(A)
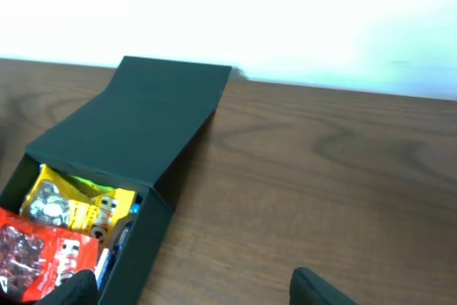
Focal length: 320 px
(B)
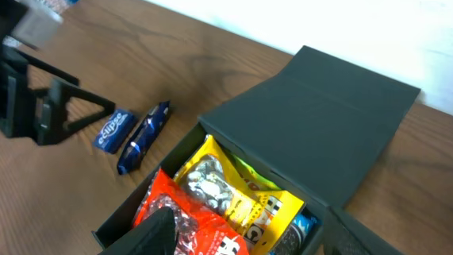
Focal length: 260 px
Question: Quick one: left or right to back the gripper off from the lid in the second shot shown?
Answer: left

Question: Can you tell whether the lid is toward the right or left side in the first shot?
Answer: left

